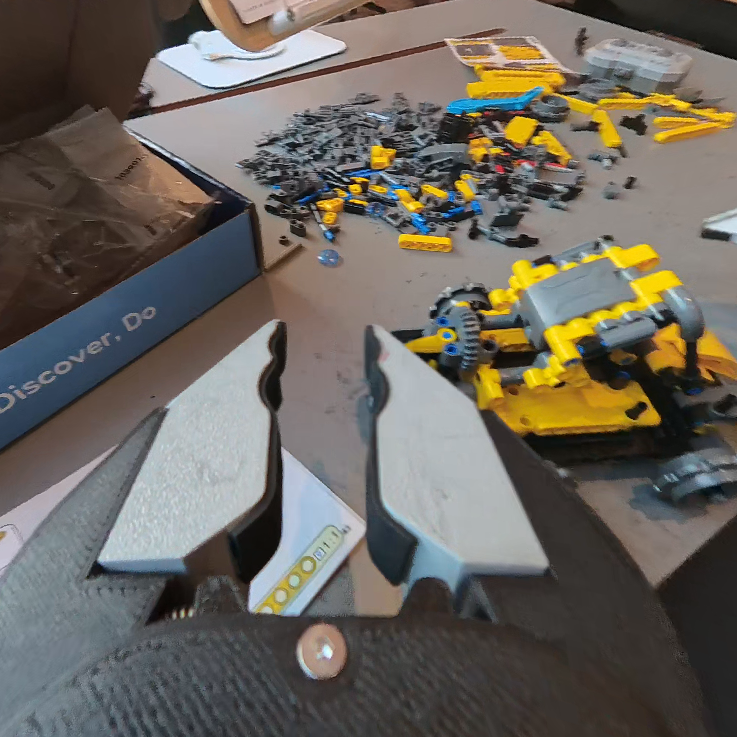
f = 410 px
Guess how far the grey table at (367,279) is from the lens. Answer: 296 millimetres
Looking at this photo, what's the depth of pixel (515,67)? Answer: 544 millimetres
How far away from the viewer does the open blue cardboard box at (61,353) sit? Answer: 193 millimetres
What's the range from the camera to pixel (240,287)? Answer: 282 millimetres
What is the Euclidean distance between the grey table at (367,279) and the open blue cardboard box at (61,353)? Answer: 194 millimetres
